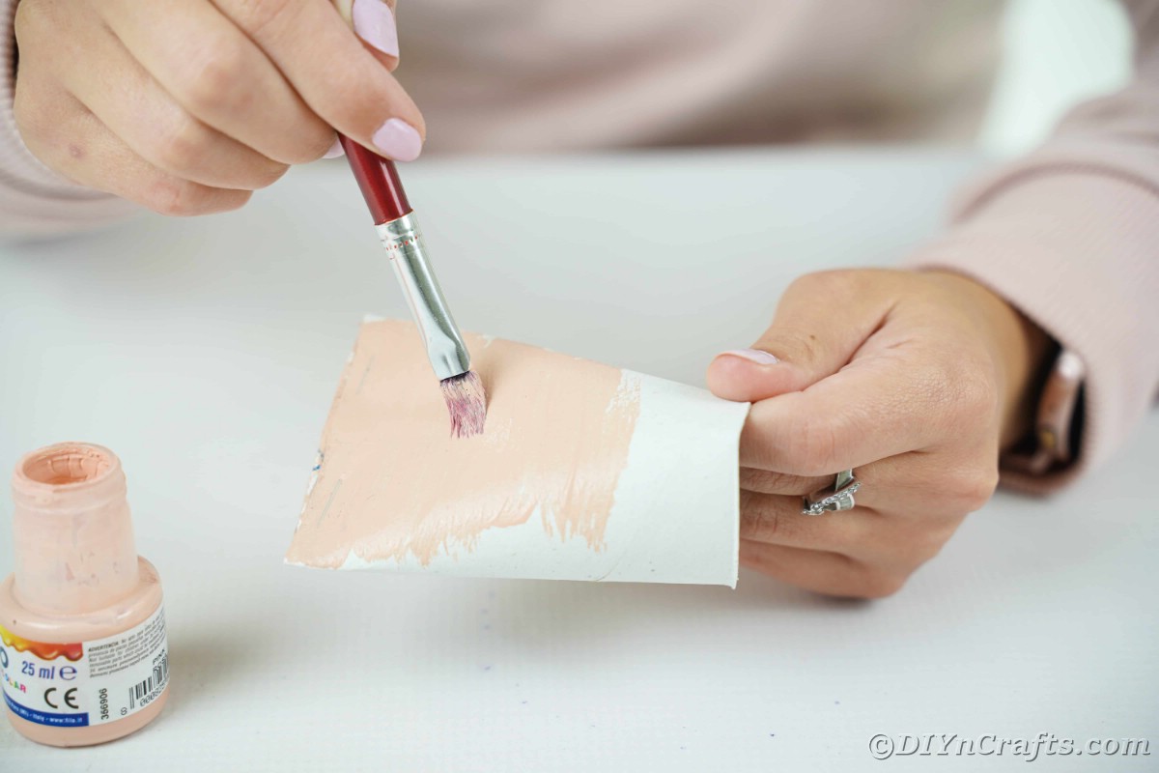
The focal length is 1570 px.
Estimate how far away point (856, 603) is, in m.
0.38
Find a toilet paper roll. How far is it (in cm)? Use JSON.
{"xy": [522, 470], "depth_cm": 33.4}
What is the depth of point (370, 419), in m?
0.35
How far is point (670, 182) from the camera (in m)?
0.56
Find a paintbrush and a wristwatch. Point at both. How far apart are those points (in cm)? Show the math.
Paintbrush: pixel (419, 288), depth ~ 34.4 cm
Wristwatch: pixel (1054, 420), depth ~ 41.7 cm
Gap across the image ~ 16.4 cm
Depth gap = 41.7 - 34.4 = 7.3 cm
Distance = sqrt(gap across the image**2 + depth gap**2) = sqrt(16.4**2 + 7.3**2) = 18.0 cm
